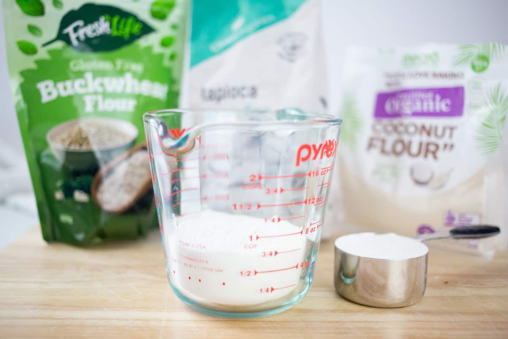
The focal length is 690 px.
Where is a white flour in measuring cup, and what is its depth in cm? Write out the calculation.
Position in the image: (236, 258)
Edges: (167, 256), (309, 263)
Size in pixels = √((309 − 167)² + (263 − 256)²) = 142 px
Physical size ≈ 8.2 cm
Distance = focal length × physical size ÷ size in pixels = 690 × 8.2 ÷ 142 = 39.8 cm
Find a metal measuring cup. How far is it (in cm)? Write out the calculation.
Position in the image: (391, 272)
Edges: (338, 292), (498, 232)
Size in pixels = √((498 − 338)² + (292 − 232)²) = 171 px
Physical size ≈ 10.5 cm
Distance = focal length × physical size ÷ size in pixels = 690 × 10.5 ÷ 171 = 42.4 cm
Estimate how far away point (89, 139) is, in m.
0.529
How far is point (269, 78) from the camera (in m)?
0.578
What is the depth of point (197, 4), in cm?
57.8
